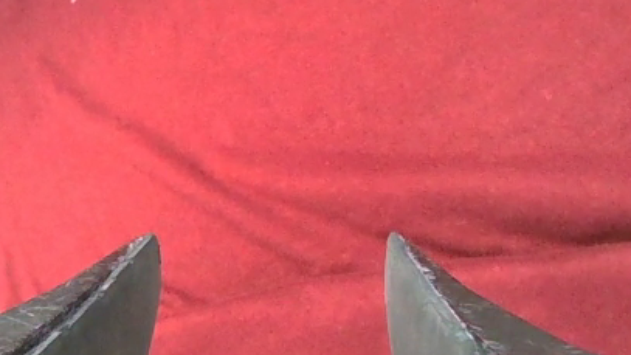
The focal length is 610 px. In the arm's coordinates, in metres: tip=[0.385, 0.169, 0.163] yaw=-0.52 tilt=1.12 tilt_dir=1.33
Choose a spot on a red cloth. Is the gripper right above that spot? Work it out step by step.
Red cloth: at (267, 39)
Going straight down, the gripper lands at: (445, 265)
Offset right in the image ≈ -0.094 m
Offset up in the image ≈ 0.126 m
Image right, in the arm's axes = (cos(yaw), sin(yaw)) = (cos(-0.52), sin(-0.52)) = (0.868, -0.497)
Image up, in the arm's axes = (-sin(yaw), cos(yaw)) = (0.497, 0.868)
Move = offset right × image right + offset up × image up = -0.094 × (0.868, -0.497) + 0.126 × (0.497, 0.868) = (-0.019, 0.156) m
New position = tip + move = (0.385, 0.169) + (-0.019, 0.156) = (0.366, 0.325) m
Distance to move = √((-0.019)² + 0.156²) = 0.157 m
Lined up (within 0.02 m)? 0.157 ≥ 0.02, so no
